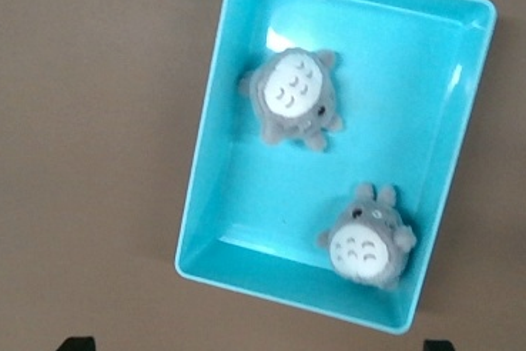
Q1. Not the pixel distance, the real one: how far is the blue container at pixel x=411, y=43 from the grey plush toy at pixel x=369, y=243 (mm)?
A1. Looks like 217 millimetres.

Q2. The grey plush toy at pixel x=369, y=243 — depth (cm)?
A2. 54.1 centimetres.

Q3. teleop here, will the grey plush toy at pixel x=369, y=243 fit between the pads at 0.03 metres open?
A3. No

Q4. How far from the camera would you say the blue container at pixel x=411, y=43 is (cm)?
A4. It's about 58.9 centimetres away.

